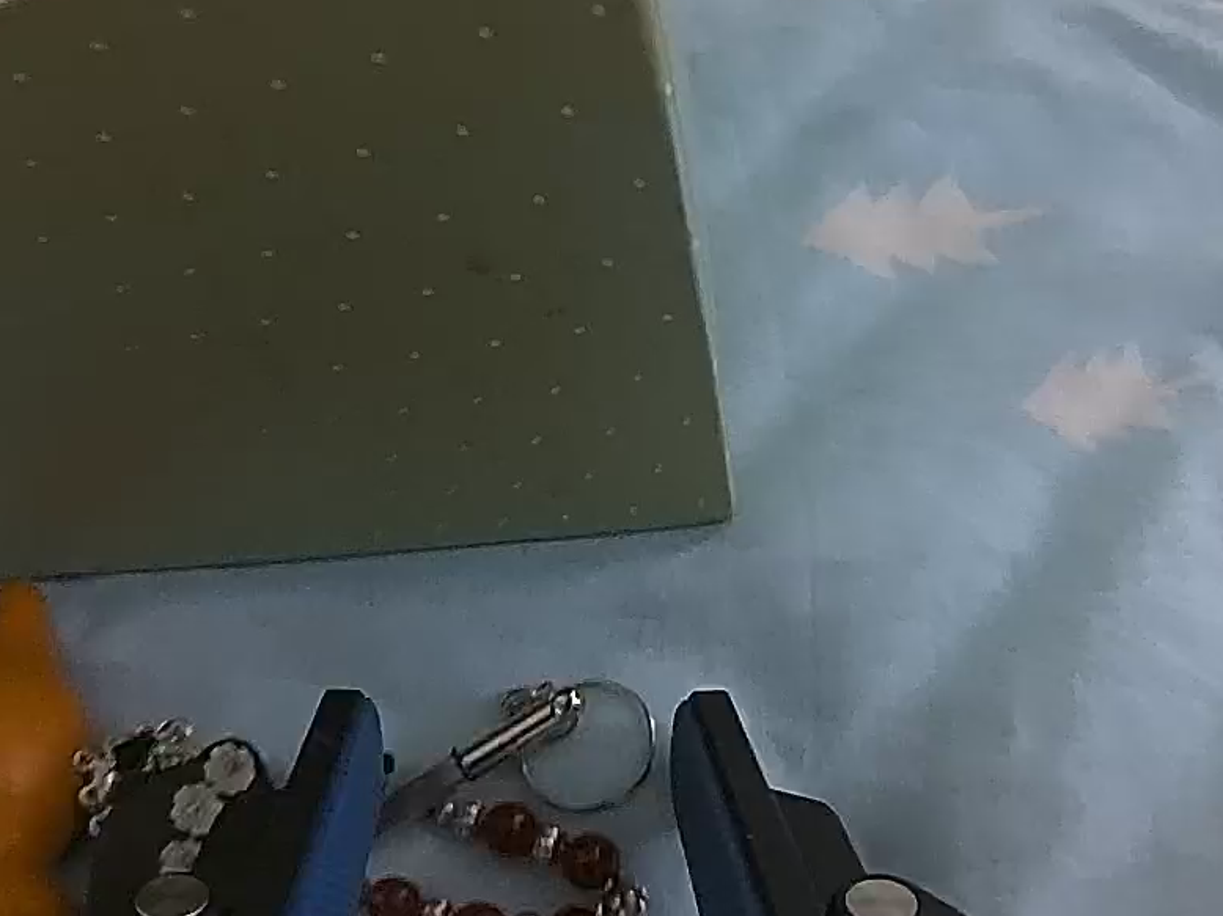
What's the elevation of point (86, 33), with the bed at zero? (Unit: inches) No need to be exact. About 4 in
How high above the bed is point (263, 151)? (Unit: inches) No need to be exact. About 3 in
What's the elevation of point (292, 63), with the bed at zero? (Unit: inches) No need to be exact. About 3 in
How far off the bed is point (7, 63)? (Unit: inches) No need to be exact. About 4 in
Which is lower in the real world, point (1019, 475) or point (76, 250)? Point (1019, 475)
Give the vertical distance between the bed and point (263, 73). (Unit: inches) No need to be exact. About 3 in
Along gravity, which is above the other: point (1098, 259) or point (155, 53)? Point (155, 53)
